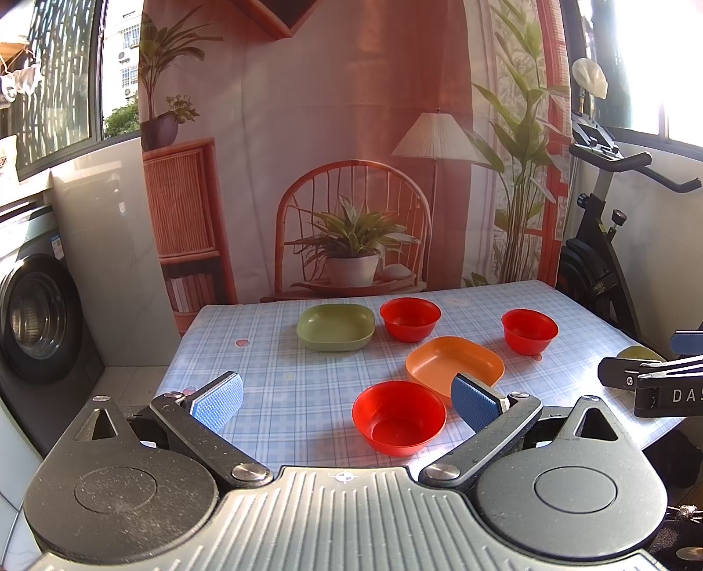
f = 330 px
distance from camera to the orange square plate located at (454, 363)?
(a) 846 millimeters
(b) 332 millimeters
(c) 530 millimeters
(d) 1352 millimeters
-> c
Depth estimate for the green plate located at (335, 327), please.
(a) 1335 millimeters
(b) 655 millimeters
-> b
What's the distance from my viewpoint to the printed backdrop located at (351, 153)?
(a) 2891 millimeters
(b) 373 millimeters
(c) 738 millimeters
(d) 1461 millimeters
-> c
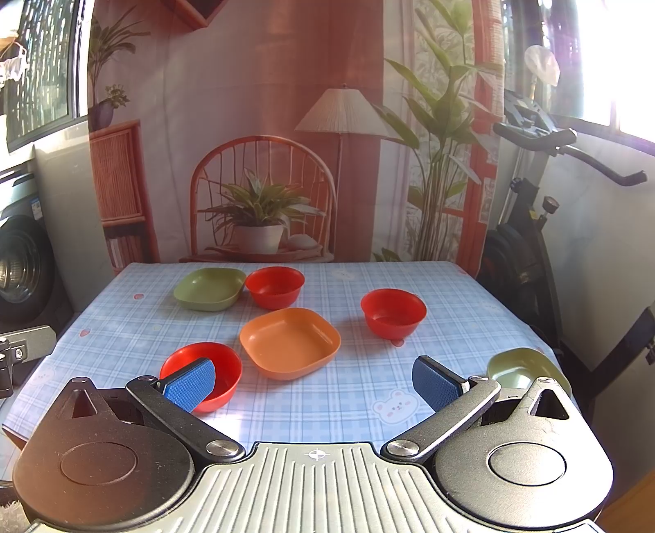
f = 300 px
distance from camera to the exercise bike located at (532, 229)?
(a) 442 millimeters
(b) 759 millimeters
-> b
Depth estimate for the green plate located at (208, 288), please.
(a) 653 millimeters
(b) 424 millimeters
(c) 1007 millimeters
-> a
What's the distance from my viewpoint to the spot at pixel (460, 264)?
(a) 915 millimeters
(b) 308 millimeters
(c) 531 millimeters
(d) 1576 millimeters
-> a
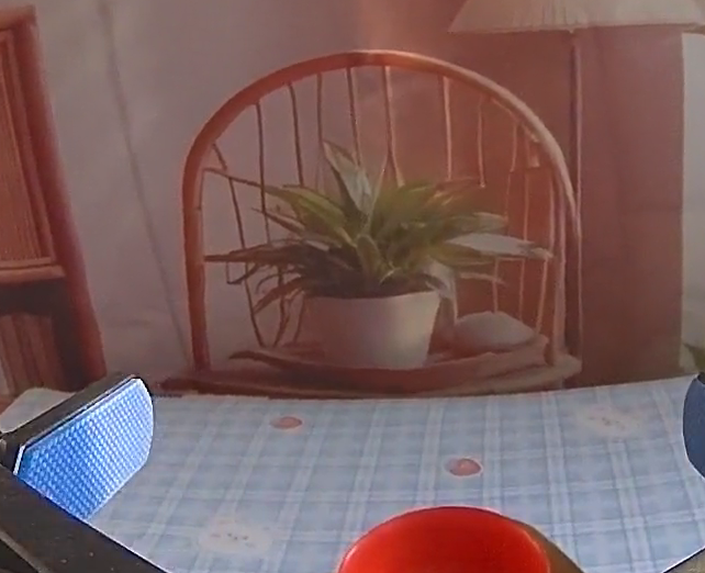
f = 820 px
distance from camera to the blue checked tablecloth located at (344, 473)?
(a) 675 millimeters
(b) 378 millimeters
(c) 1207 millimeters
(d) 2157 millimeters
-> a
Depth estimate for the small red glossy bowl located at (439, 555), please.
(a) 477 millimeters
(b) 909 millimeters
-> a
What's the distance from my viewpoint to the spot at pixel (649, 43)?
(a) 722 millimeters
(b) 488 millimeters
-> a
